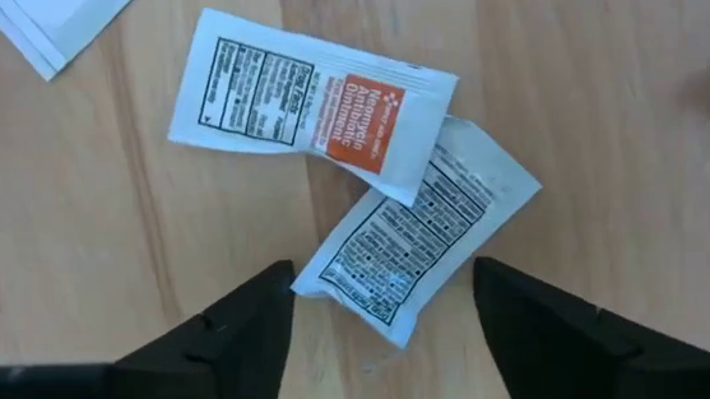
Calculate the distance from pixel column 518, row 347 to pixel column 574, row 246. (Unit: centimeters) Format: JSON
=> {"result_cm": 3.5}
Estimate the camera's range to pixel column 518, row 347. (Unit: centimeters) Format: JSON
=> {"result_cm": 8.5}
Which is farther away in this picture, pixel column 657, row 4 or pixel column 181, row 335? Format: JSON
=> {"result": "pixel column 657, row 4"}
Please tell me the depth of pixel column 161, row 277 as seen from the camera. (Unit: centimeters) Format: JSON
=> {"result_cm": 11.2}
What distance separates pixel column 340, row 277 from the camera in centimeters? Format: JSON
=> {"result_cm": 10.7}
